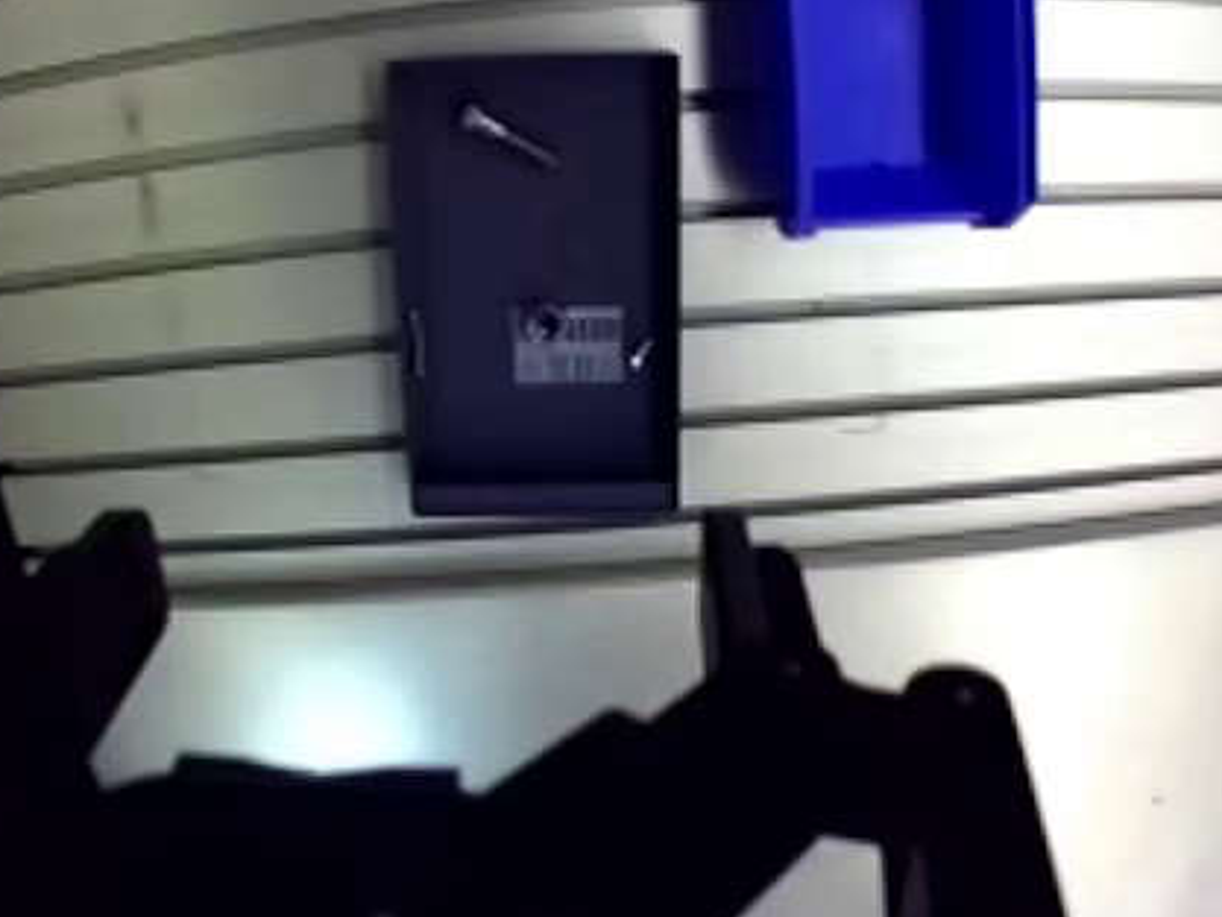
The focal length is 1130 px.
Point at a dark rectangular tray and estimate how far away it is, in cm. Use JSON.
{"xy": [537, 244], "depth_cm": 50.5}
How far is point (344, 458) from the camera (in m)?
0.54
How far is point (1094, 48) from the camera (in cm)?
48.1
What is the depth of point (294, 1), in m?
0.47
